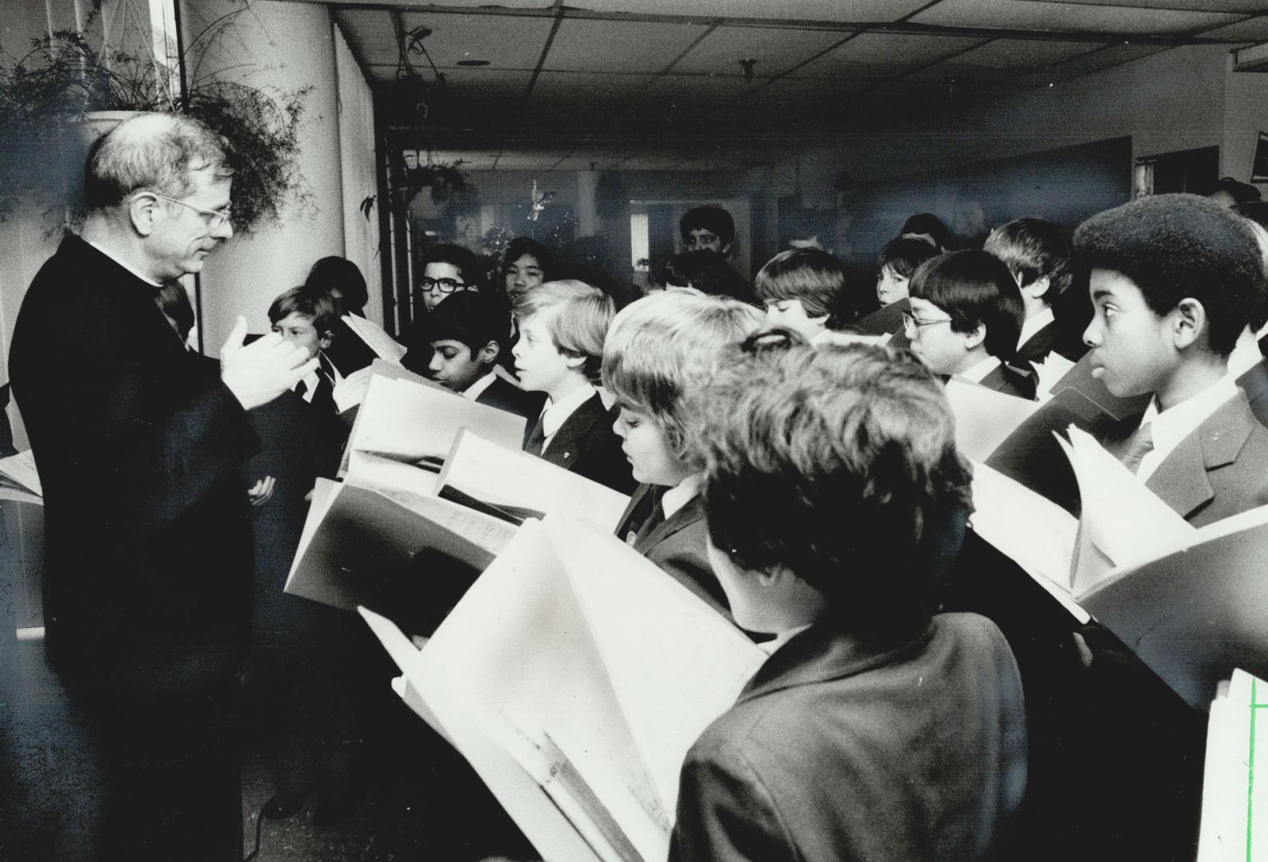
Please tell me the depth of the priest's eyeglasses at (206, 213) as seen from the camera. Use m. Close to 1.941m.
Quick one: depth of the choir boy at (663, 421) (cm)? The camera is 168.5cm from the choir boy at (663, 421).
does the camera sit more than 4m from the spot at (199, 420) Nope.
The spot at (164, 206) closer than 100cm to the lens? Nope.
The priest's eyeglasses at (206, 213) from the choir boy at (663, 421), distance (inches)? My estimate is 29.6in.
